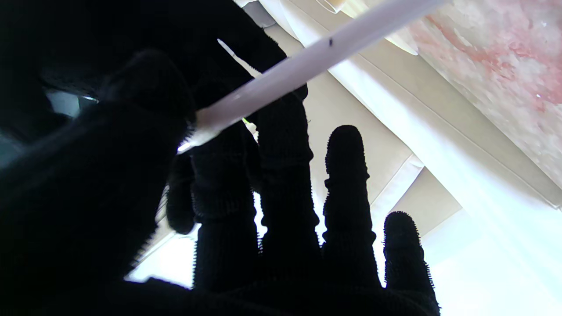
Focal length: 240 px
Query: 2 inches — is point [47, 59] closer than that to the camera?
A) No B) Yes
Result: A
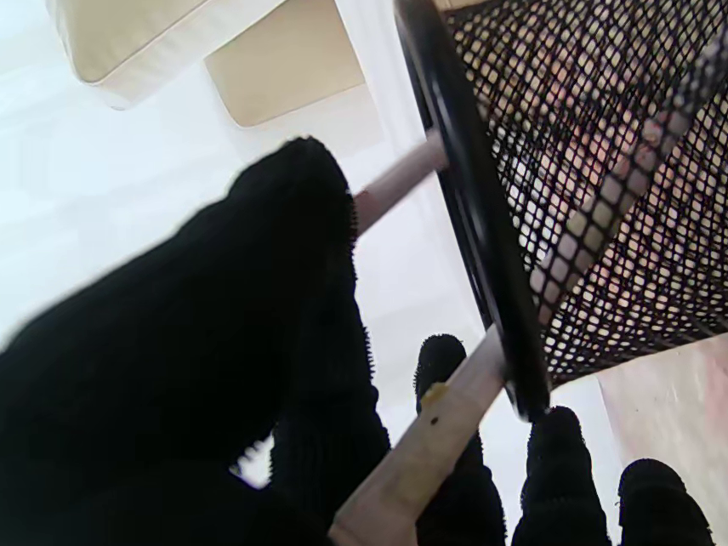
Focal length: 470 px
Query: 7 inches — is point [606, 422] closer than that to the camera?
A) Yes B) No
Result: B
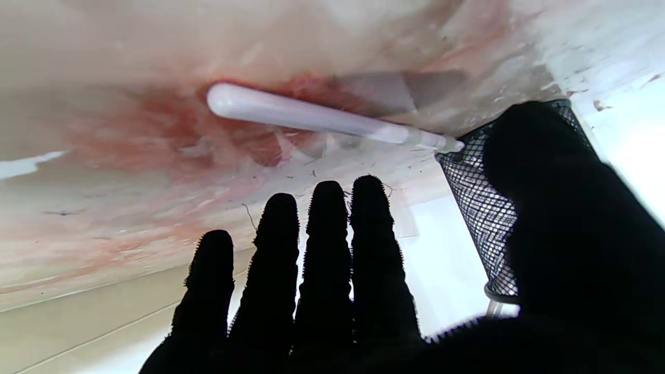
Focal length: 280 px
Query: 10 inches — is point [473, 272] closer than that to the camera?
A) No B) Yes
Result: A
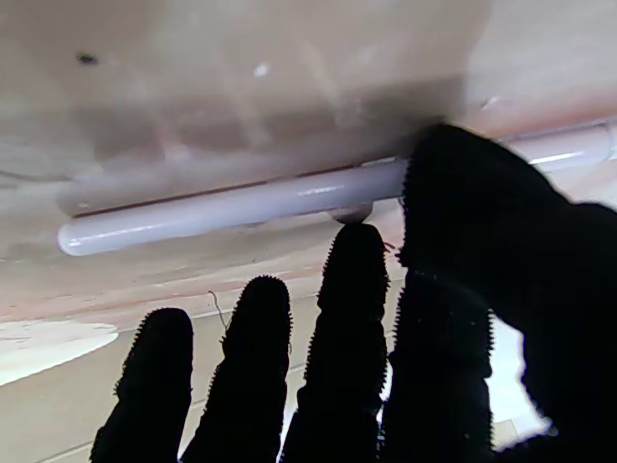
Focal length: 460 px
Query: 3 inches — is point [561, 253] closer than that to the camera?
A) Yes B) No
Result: A
